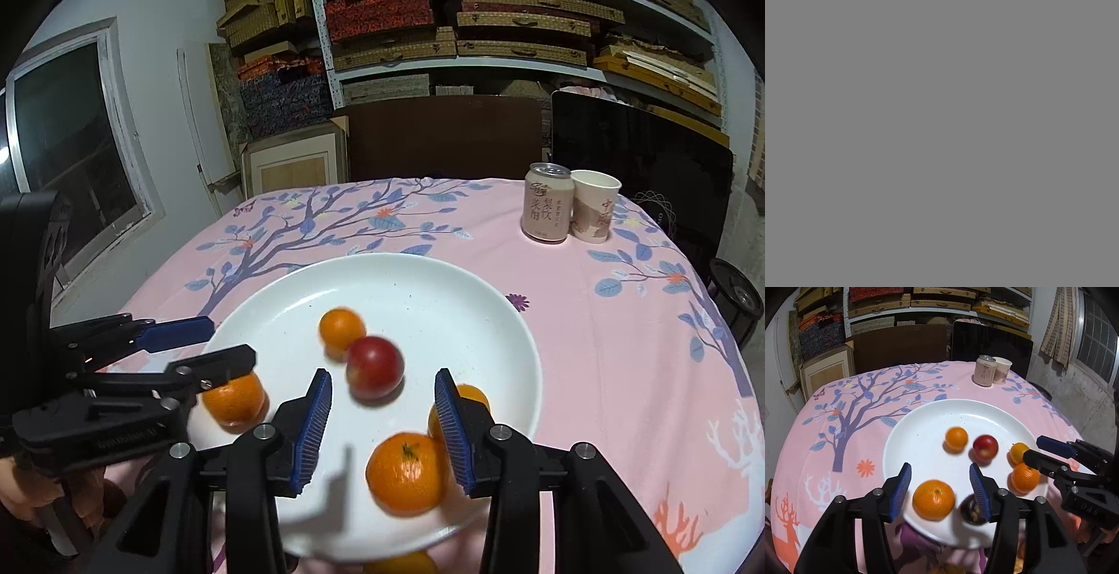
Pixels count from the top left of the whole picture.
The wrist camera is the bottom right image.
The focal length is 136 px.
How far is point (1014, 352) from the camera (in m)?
1.120
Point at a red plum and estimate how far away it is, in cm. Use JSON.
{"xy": [985, 448], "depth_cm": 18.0}
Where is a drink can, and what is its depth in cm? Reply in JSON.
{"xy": [984, 373], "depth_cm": 36.4}
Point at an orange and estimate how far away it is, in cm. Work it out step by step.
Pixel: (956, 438)
Edge pixels: (947, 444), (967, 433)
Apparent size = sqrt((967 - 947)**2 + (444 - 433)**2) = 23 px
Actual size ~ 3.4 cm
Distance = focal length * actual size / apparent size = 136 * 3.4 / 23 = 20.1 cm
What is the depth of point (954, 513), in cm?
14.8
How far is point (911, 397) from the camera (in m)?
0.328
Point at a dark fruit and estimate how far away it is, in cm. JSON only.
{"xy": [972, 510], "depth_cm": 13.4}
